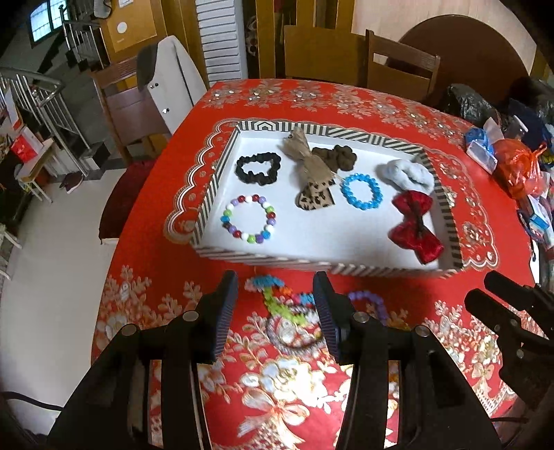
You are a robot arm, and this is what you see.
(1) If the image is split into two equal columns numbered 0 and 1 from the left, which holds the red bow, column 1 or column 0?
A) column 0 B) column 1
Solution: B
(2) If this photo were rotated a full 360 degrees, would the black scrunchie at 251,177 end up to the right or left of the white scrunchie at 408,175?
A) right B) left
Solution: B
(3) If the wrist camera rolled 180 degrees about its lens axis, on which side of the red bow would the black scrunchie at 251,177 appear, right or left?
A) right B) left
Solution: A
